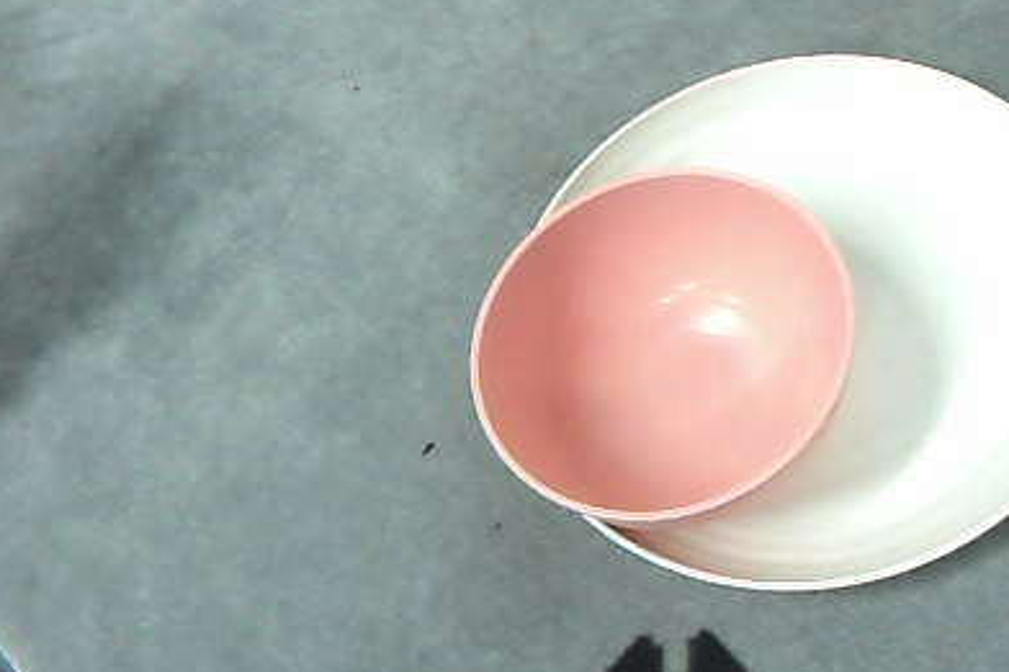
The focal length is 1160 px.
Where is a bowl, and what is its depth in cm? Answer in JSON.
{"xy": [662, 341], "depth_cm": 40.6}
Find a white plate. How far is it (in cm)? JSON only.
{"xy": [966, 225], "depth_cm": 40.1}
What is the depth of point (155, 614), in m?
0.413
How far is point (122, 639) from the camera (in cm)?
41.2
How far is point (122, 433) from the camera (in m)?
0.453
